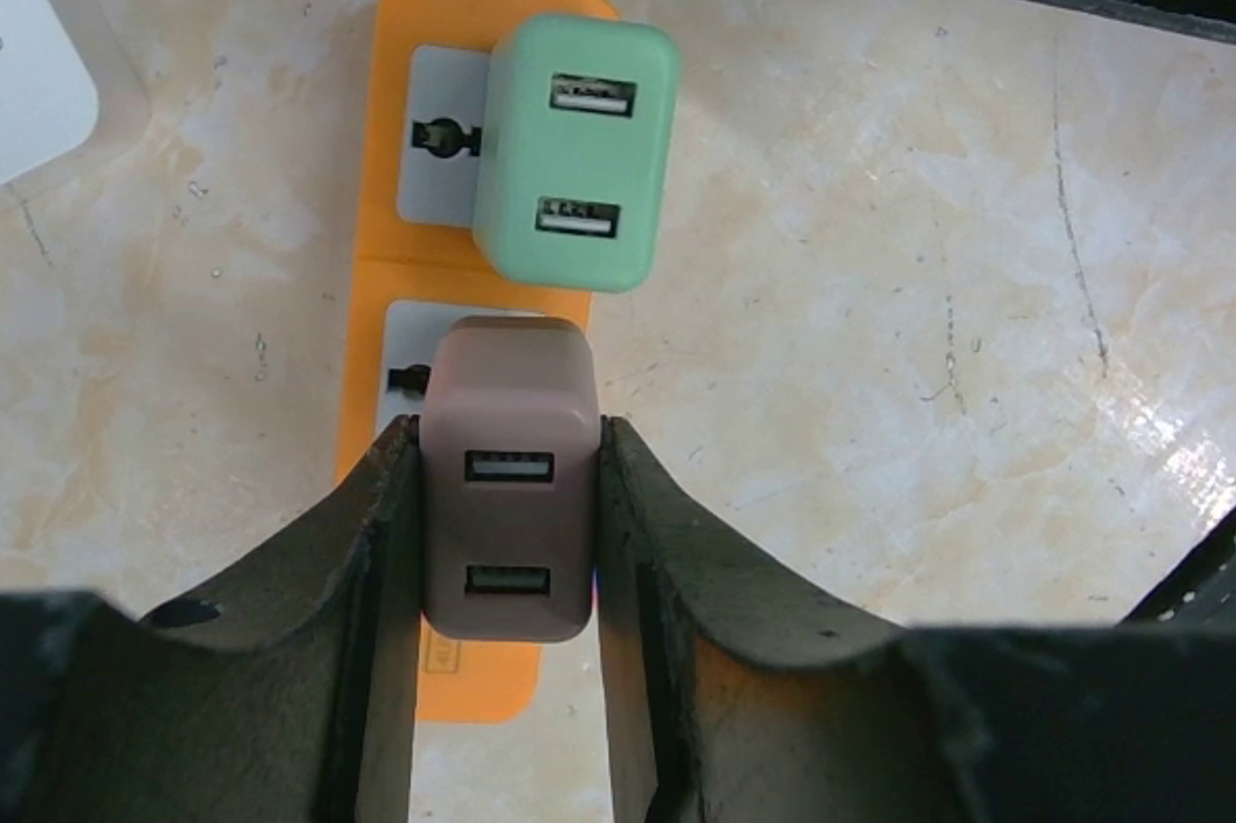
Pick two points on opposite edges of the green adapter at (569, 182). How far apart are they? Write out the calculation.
Actual size ≈ 3.9 cm
Opposite edges: (557, 285), (590, 18)
Size in the image = √((590 − 557)² + (285 − 18)²) = 269 px
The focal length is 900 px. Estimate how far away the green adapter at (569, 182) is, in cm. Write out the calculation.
Distance = focal length × actual size / size in the image = 900 × 3.9 / 269 = 13.0 cm
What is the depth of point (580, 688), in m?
0.24
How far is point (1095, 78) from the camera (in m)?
0.22
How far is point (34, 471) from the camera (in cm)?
21.0
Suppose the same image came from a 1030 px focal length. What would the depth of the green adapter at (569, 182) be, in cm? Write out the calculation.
Distance = focal length × actual size / size in the image = 1030 × 3.9 / 269 = 14.9 cm
